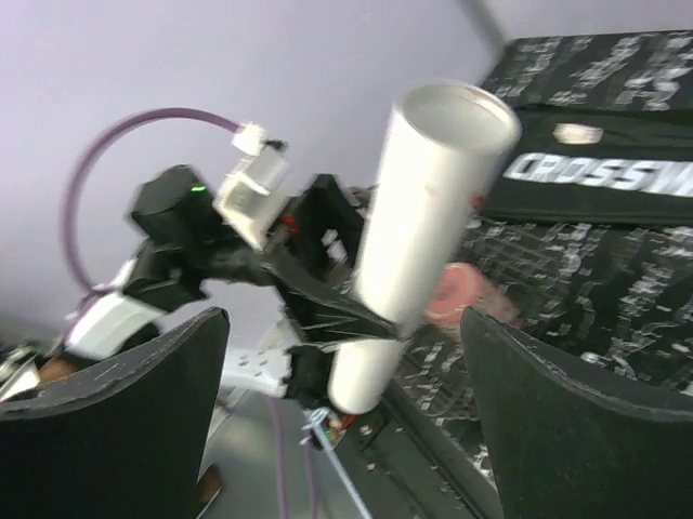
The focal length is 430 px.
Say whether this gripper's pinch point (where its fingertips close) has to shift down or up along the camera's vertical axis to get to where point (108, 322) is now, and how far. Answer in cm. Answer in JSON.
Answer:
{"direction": "down", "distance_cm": 4.6}

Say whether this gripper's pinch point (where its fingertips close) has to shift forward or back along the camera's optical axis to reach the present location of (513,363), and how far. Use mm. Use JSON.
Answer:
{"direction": "back", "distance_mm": 46}

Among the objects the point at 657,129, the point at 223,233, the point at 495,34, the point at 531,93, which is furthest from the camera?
the point at 495,34

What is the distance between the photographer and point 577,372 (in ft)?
0.288

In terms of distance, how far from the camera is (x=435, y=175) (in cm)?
22.6

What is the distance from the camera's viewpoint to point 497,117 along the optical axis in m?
0.234

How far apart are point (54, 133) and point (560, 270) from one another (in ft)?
2.616

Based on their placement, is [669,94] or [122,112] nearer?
[669,94]

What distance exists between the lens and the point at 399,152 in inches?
9.11

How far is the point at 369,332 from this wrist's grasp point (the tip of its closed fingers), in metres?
0.199

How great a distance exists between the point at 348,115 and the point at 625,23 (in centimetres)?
50.3

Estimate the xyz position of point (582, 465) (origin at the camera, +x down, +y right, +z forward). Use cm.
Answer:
(3.5, 4.1, 7.4)

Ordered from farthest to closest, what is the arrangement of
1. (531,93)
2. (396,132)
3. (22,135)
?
(531,93) → (22,135) → (396,132)

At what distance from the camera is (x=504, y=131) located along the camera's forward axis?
22.8 centimetres

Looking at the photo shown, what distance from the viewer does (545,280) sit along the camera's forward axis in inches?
23.54

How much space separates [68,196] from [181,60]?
294mm

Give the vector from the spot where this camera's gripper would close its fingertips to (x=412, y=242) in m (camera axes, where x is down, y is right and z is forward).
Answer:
(-0.033, 0.041, 0.121)

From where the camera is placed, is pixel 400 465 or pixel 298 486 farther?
pixel 298 486

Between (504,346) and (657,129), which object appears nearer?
(504,346)

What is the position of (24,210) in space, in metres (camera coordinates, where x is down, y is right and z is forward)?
(-0.089, -0.537, 0.690)

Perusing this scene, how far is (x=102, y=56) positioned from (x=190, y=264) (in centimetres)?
47.0

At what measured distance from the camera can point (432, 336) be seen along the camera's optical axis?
68.3cm

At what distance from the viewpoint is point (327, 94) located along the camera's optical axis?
82.8 centimetres

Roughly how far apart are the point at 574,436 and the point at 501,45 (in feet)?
3.416

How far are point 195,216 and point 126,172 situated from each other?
477 millimetres

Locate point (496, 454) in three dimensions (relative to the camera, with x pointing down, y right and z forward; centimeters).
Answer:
(5.3, 4.0, 11.6)

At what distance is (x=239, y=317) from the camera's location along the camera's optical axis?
3.121 feet
